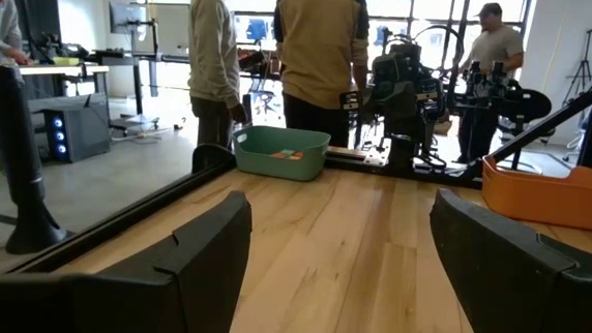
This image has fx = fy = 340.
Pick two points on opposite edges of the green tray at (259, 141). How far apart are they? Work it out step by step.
Physical size ~ 19.4 cm
Edges: (234, 147), (324, 158)
Size in pixels = sqrt((324 - 234)**2 + (158 - 147)**2) = 91 px
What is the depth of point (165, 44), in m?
3.79
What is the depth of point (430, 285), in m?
0.38
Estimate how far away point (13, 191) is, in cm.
172.2
